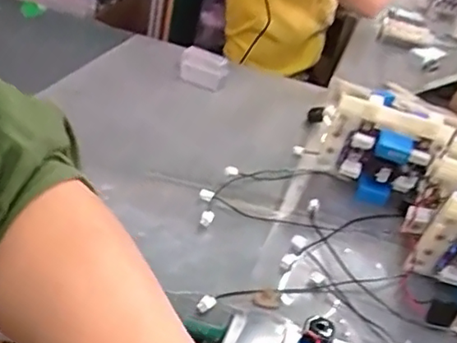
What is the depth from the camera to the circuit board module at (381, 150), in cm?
66.7
